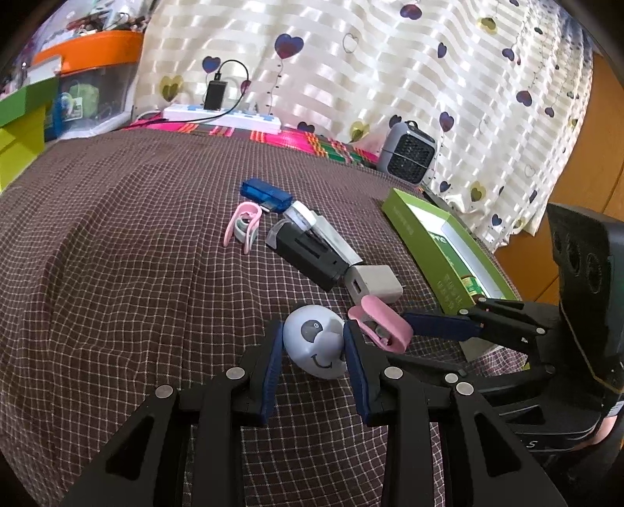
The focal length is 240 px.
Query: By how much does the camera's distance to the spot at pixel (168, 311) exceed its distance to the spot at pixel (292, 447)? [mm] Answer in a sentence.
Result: The distance from the camera to the spot at pixel (168, 311) minus the distance to the spot at pixel (292, 447) comes out to 26 mm.
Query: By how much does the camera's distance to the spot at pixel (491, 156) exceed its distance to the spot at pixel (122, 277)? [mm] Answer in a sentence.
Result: The distance from the camera to the spot at pixel (491, 156) minus the distance to the spot at pixel (122, 277) comes out to 464 mm.
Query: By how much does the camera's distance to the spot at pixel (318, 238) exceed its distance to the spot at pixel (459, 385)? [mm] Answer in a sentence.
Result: The distance from the camera to the spot at pixel (318, 238) minus the distance to the spot at pixel (459, 385) comes out to 158 mm.
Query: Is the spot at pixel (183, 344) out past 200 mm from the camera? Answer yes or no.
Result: no
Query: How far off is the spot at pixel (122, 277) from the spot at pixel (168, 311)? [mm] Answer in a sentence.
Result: distance from the spot at pixel (168, 311) to the spot at pixel (122, 277) is roughly 46 mm
